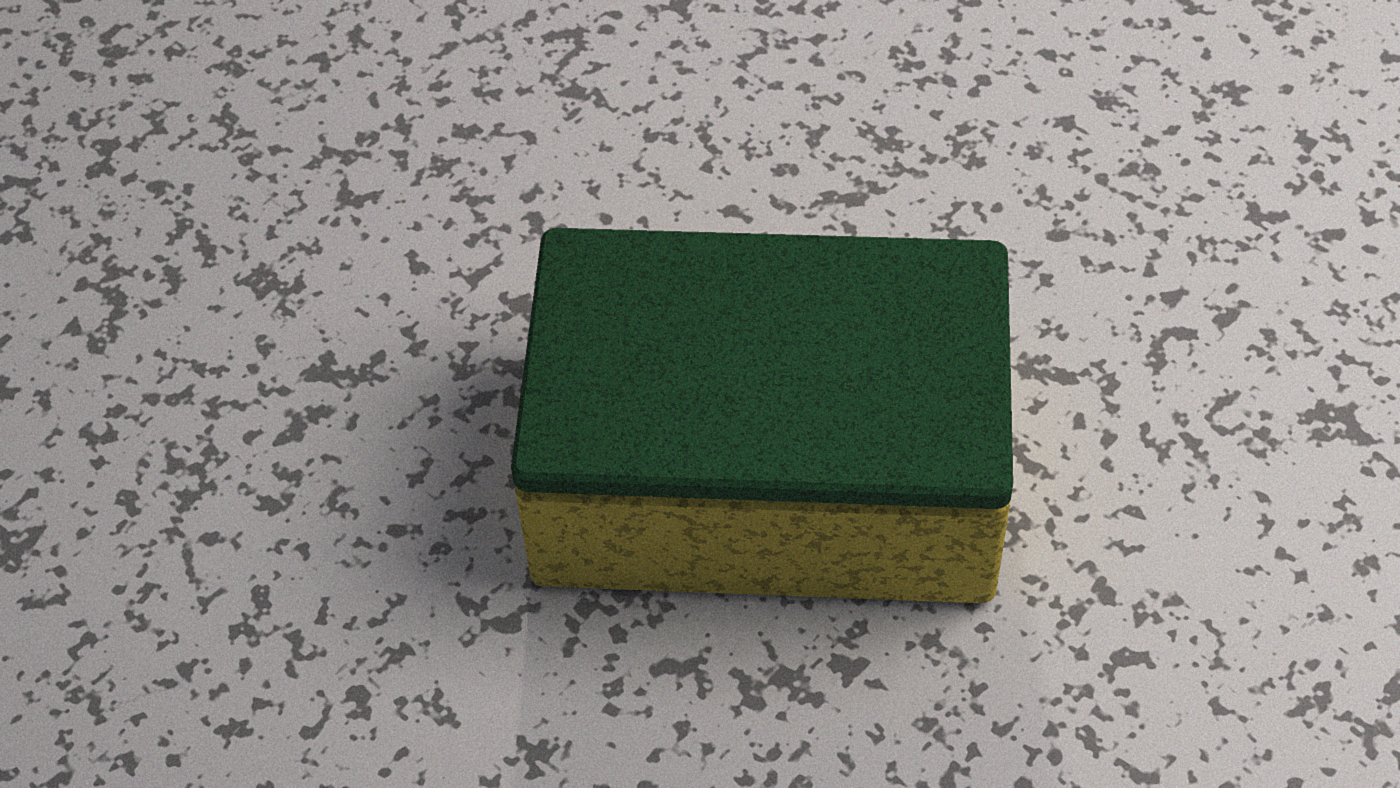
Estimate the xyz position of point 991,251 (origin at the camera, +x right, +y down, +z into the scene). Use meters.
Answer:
(0.055, -0.027, 0.418)

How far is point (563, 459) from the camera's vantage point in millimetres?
394

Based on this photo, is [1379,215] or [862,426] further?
[1379,215]

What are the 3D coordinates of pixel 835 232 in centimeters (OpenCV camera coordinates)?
(2.9, -3.4, 47.3)

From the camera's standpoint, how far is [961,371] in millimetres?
403

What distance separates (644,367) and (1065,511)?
0.293ft

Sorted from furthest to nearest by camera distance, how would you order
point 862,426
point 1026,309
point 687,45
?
point 687,45, point 1026,309, point 862,426

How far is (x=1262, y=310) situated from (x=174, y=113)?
0.24 m

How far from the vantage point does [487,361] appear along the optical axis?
45.7 cm

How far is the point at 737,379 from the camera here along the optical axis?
0.40 m

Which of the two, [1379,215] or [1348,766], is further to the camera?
[1379,215]

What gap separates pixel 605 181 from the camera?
1.586 ft

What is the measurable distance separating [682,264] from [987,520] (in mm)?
75

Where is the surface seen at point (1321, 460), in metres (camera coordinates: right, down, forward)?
(0.121, 0.013, 0.437)

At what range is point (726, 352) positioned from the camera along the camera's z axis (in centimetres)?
40.7

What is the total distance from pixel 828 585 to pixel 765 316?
2.03 inches

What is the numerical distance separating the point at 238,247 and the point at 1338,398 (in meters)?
0.23

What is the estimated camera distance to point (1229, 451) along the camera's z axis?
1.439 ft

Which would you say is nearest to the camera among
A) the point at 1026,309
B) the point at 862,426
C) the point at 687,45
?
the point at 862,426

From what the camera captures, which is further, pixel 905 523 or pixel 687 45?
pixel 687 45

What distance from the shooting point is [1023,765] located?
0.40m

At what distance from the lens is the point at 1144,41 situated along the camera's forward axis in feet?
1.65

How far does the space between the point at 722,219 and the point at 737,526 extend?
0.10 meters
